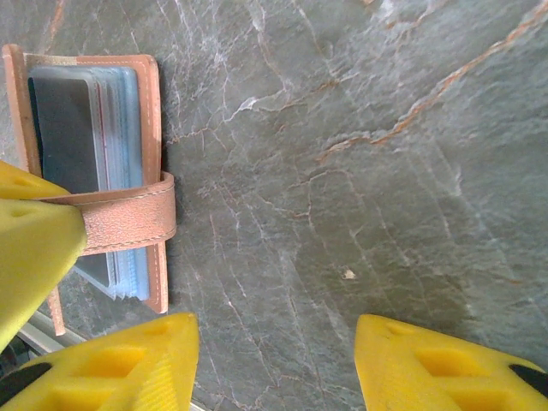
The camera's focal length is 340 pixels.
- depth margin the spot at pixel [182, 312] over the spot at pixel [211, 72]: 3.9 cm.
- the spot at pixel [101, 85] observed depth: 11.2 cm.
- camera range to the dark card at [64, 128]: 12.0 cm.
